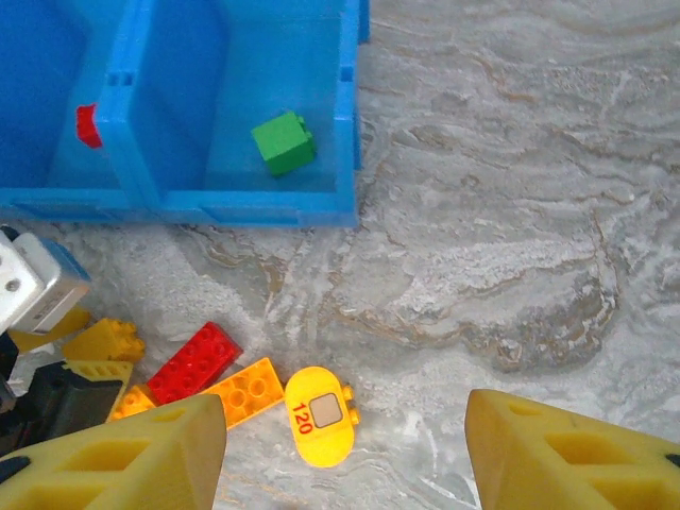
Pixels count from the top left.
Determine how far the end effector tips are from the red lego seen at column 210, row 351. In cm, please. 23.4
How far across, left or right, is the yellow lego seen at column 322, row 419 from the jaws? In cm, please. 1.3 to the left
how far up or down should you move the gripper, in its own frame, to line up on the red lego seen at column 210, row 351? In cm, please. 12.1 down
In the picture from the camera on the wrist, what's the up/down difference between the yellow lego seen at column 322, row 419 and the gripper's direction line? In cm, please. 14.0 down
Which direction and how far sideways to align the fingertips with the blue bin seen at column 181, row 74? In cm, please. 12.4 to the left
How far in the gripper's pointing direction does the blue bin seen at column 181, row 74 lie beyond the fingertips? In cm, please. 28.0
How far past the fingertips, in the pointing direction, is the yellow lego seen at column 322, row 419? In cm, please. 12.9
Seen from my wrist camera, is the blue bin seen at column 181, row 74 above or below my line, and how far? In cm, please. 6.2 up
